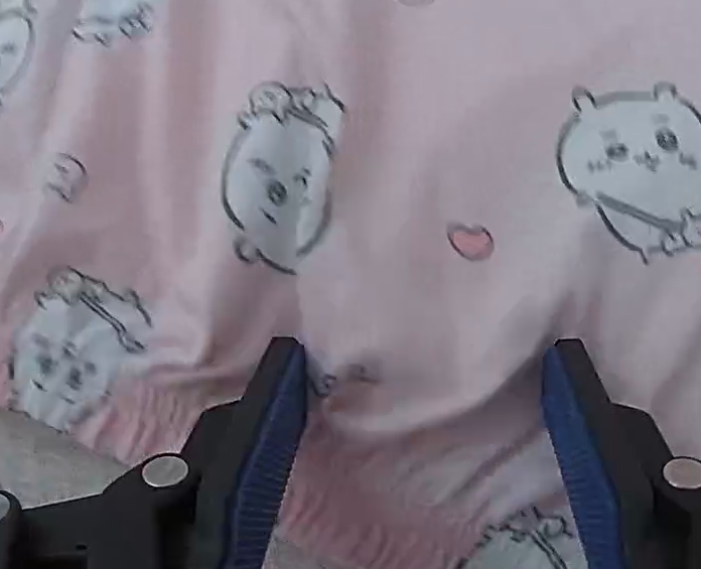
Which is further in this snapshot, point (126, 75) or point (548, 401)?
point (126, 75)

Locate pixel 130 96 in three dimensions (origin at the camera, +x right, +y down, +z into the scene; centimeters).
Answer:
(-5.2, -4.2, 13.4)

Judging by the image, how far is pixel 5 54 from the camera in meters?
0.144

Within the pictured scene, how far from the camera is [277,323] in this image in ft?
0.398

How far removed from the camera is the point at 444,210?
0.119 metres

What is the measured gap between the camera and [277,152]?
12.3 centimetres

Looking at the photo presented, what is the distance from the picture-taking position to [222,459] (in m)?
0.088

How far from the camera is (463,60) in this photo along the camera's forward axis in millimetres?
124

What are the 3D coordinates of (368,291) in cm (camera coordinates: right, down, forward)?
(0.3, 0.1, 11.8)

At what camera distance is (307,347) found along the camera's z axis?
0.118 metres

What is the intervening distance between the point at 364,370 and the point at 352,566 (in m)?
0.042

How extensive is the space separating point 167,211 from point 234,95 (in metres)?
0.029

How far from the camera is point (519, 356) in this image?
11.2cm

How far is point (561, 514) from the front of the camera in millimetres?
111

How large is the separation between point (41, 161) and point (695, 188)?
149 millimetres

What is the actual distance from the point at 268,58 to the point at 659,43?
88 millimetres

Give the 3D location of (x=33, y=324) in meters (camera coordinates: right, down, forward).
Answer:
(-0.073, 0.011, 0.129)

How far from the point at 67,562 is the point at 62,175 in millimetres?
90

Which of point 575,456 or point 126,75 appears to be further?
point 126,75

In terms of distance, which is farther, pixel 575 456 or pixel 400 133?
pixel 400 133

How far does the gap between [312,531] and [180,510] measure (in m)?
0.046
